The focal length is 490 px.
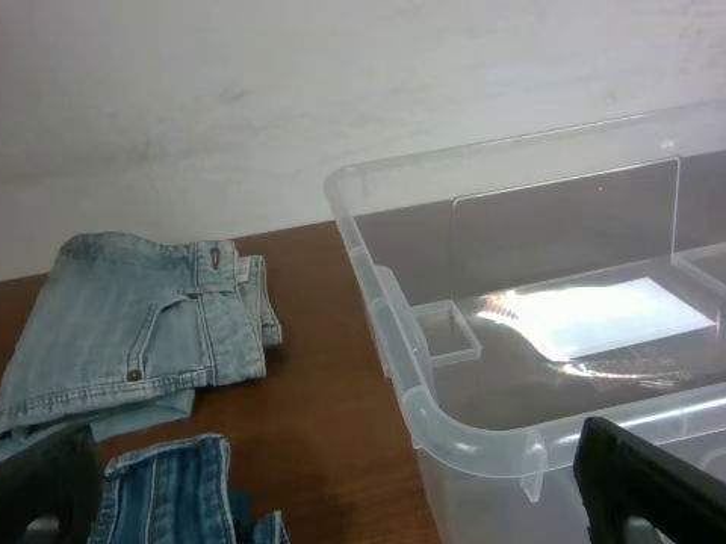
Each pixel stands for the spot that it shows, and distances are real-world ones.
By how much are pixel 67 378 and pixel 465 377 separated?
0.915 ft

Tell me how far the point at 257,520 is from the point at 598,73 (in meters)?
0.62

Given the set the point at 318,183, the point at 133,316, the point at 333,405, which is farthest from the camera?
the point at 318,183

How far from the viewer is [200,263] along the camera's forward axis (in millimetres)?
483

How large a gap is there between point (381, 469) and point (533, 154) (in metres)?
0.27

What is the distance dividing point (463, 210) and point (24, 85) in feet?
1.59

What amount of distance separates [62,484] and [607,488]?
0.09m

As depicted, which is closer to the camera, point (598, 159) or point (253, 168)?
point (598, 159)

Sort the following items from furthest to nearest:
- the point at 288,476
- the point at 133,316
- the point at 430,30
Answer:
the point at 430,30 > the point at 133,316 > the point at 288,476

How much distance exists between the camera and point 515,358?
0.37 m

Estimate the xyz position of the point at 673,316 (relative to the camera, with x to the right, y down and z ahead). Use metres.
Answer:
(0.240, 0.035, 0.388)

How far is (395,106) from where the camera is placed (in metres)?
0.59

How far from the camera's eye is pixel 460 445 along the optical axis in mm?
168

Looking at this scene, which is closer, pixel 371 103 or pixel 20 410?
pixel 20 410

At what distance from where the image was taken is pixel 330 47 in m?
0.55

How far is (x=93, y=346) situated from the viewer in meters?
0.36

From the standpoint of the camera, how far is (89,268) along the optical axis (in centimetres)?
45.0

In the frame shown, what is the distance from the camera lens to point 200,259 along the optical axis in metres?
0.49

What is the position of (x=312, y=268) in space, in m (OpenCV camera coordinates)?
(-0.056, -0.004, 0.536)

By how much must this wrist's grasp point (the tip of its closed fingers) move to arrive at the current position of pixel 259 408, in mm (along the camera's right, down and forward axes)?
(-70, 65, 257)

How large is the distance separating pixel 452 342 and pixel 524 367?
0.06m

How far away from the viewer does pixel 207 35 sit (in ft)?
1.71

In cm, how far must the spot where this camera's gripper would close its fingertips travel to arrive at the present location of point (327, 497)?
21.2

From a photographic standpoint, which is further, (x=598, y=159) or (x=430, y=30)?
(x=430, y=30)

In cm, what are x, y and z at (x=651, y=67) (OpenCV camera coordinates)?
(35.7, -25.4, 61.9)

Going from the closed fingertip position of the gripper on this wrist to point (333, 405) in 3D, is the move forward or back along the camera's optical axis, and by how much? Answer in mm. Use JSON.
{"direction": "forward", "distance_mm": 254}

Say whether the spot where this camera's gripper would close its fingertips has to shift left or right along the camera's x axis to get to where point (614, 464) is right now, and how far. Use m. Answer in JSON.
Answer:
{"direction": "right", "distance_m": 0.047}
